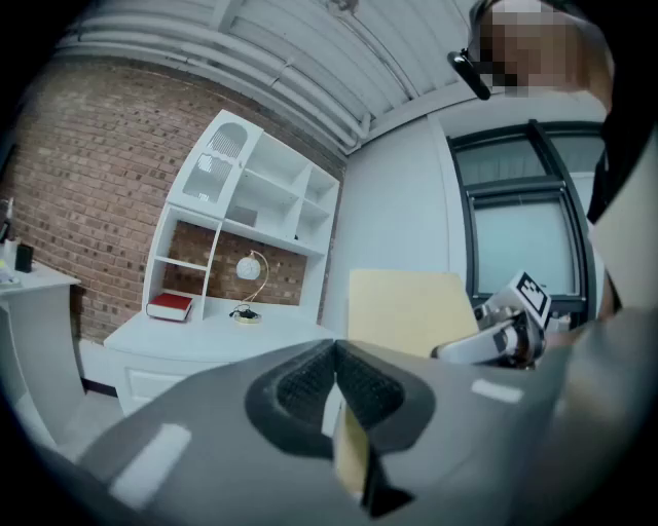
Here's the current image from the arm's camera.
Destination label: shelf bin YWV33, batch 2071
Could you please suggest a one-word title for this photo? Workspace
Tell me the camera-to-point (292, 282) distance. 127.8cm
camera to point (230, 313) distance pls 78.2cm
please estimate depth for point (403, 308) 14.3cm
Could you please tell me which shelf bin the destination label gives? Shelf bin YWV33
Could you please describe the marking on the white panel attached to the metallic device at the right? It has a bold black-and-white square marker pattern on it.
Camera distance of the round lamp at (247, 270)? 78.3cm
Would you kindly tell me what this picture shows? A fisheye view past a gripper shows a room with a white desk and hutch holding a red book and a lamp, with a person partly visible at the right.
